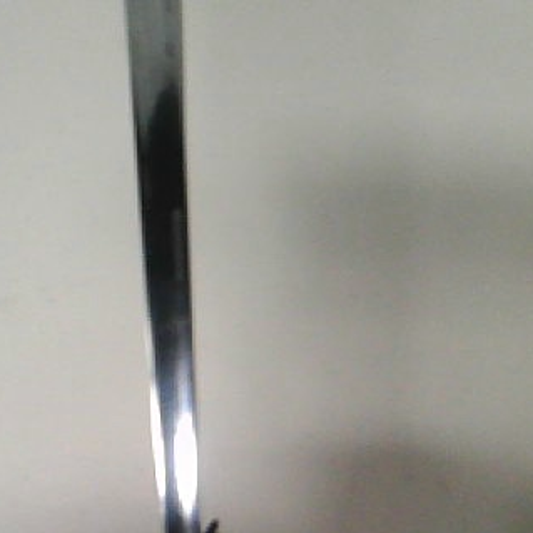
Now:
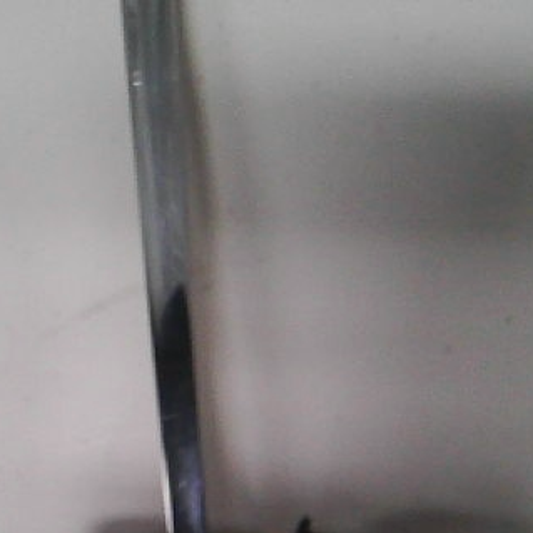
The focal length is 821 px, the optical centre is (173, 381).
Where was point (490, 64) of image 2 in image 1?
[231, 165]
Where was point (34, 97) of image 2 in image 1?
out of view
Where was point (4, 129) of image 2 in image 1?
out of view
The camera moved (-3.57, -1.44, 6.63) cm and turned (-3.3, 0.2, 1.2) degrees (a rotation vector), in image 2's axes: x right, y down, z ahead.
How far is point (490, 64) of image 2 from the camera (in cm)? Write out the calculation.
Same point in image 1: (231, 165)
Lens distortion: small
Corrected for the turn = (231, 165) rotated by (3.3, -0.2, -1.2) degrees = (224, 112)
Shift in x = 224 − 490 = -266 px
Pixels from centre = 224 − 173 = 51 px
Depth = (focal length × move right − pixels from centre × move ahead) / shift = (821 × (-3.57) − 51 × 6.63) / (-266) = (-2930.97 − 338.13) / (-266) = -3269.1 / (-266) = 12.3 cm
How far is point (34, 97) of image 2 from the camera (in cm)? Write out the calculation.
Same point in image 1: out of view, so can't triangulate
Estimated depth ≈ 13.5 cm
